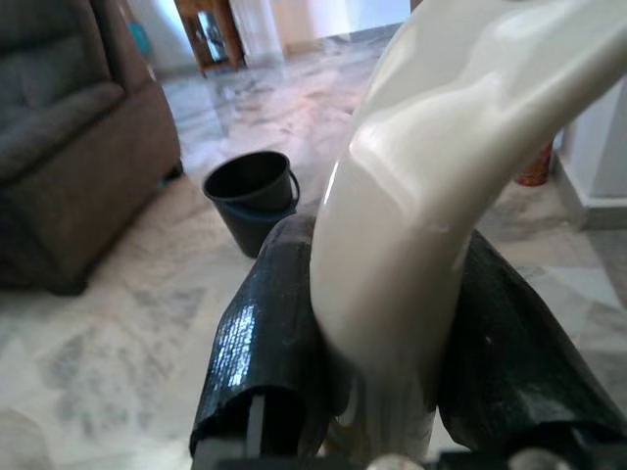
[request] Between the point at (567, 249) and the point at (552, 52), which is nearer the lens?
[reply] the point at (552, 52)
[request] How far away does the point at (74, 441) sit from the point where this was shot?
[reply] 0.945 m
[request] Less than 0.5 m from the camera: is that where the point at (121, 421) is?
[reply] no
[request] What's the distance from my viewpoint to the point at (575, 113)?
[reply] 0.066 m
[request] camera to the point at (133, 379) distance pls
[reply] 1.039 m
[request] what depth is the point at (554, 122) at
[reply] 0.065 m
